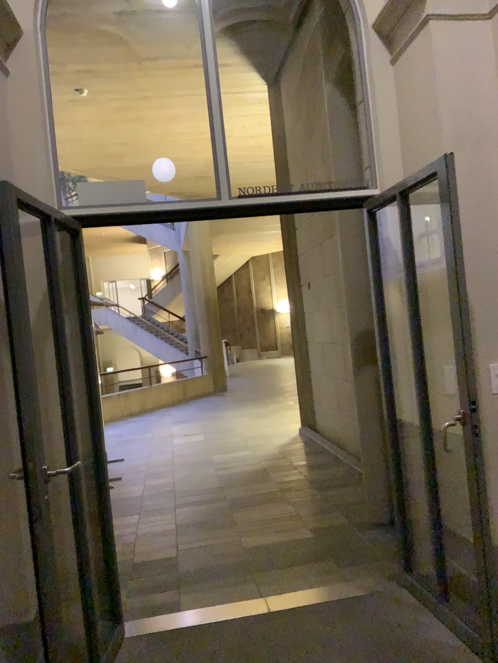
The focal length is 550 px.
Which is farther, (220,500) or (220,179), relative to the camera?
(220,500)

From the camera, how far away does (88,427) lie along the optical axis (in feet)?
9.04

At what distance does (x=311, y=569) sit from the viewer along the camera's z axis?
10.9ft

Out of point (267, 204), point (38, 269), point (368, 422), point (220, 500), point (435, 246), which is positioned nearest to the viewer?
point (38, 269)

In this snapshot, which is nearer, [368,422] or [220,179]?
[220,179]

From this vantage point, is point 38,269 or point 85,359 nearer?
point 38,269

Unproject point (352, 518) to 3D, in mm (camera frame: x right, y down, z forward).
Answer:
(778, 1439, 4102)

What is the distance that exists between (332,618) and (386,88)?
9.32ft

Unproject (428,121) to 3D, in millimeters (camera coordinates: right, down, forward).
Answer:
(887, -999, 2723)

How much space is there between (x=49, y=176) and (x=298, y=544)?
2756 millimetres

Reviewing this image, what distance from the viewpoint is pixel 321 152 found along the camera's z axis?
14.3 ft

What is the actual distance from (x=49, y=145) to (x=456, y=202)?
6.69 ft

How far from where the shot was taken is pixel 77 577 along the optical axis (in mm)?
2406

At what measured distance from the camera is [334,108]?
13.6 feet

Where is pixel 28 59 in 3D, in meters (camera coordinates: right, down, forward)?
(-1.11, -1.34, 2.80)

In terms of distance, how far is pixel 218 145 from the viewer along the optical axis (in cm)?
305

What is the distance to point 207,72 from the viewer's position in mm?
3084

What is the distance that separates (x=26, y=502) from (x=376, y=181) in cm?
242

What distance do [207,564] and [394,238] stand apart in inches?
91.1

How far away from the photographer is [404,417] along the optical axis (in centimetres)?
288

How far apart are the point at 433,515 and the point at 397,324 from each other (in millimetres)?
1064

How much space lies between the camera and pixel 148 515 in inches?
178

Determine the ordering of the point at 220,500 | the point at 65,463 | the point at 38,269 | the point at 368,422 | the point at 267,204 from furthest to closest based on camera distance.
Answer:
the point at 220,500 → the point at 368,422 → the point at 267,204 → the point at 65,463 → the point at 38,269
